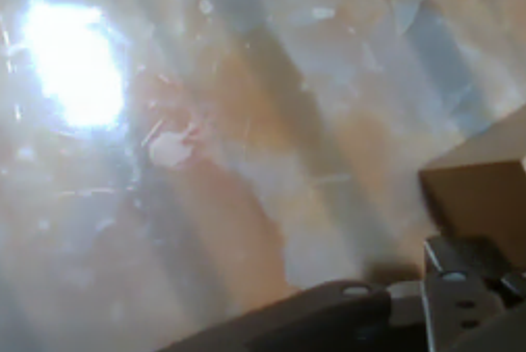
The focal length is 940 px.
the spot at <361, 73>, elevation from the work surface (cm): 0
